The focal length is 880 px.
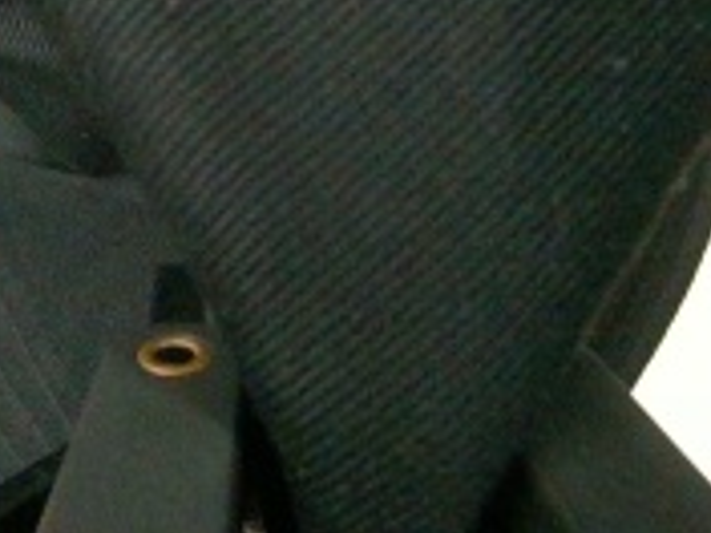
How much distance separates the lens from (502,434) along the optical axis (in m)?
0.07

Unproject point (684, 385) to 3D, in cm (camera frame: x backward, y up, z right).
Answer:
(-41.3, -5.0, 13.9)

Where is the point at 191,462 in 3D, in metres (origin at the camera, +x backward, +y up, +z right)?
(-0.068, -0.015, -0.013)

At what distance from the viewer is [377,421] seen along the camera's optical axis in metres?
0.07

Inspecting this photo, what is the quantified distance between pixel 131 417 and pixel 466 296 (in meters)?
0.03

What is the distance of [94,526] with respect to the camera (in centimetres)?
6.1

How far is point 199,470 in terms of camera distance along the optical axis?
6.7 centimetres

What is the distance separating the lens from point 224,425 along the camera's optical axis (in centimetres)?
7.2

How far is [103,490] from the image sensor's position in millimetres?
64

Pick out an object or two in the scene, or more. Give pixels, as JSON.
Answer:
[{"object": "black cloth", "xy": [410, 2]}]

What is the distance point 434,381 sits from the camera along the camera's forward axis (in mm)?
67

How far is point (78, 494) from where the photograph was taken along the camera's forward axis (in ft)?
0.21
